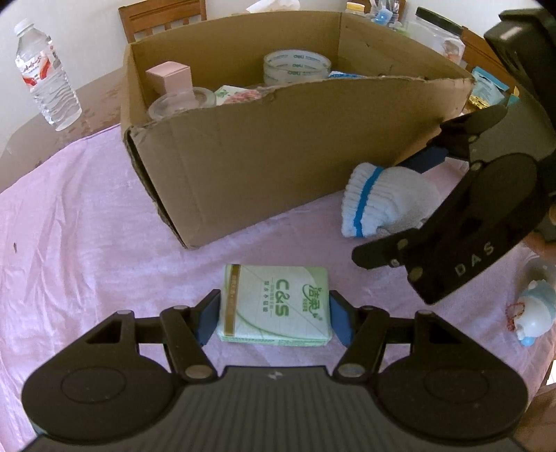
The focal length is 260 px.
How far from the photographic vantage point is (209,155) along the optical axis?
11.6 cm

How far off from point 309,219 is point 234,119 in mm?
105

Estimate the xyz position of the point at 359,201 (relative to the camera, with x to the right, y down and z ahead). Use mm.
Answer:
(54, -21, 158)

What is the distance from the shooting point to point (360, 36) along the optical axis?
0.824ft

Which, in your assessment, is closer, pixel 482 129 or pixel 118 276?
pixel 482 129

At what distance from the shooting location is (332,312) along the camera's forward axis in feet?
0.427

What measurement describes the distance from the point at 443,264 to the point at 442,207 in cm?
3.2

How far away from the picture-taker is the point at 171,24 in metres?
0.776

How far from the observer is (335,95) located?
114 mm

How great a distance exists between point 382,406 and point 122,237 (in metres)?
0.201

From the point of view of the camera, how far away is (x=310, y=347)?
144mm

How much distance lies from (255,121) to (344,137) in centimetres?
6.3

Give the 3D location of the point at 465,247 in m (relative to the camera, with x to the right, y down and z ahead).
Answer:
(0.078, 0.006, 0.086)

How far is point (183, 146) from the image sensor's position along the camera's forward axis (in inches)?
4.12

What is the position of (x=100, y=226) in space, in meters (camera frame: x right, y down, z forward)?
(-0.148, -0.007, 0.185)

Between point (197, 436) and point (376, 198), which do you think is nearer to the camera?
point (197, 436)

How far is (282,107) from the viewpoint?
0.358 feet

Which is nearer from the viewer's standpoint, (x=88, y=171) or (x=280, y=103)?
(x=280, y=103)

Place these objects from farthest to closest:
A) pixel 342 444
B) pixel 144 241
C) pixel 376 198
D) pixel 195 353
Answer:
pixel 144 241
pixel 376 198
pixel 195 353
pixel 342 444

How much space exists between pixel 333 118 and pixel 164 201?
0.329ft

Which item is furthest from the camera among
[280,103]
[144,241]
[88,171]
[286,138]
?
[88,171]

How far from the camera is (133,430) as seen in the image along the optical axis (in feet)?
0.114

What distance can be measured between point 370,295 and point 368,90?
12.7cm
